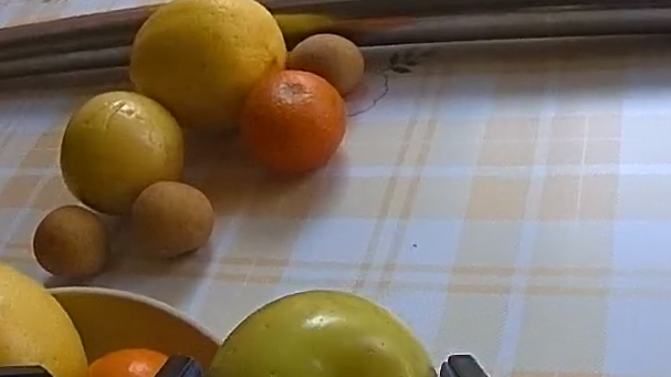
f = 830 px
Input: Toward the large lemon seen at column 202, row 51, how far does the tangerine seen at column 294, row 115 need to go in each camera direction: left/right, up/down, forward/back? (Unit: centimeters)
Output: Left: 3.4 centimeters, then up: 2.5 centimeters, then forward: 1.4 centimeters.
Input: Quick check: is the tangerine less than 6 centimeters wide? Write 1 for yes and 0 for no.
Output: 1
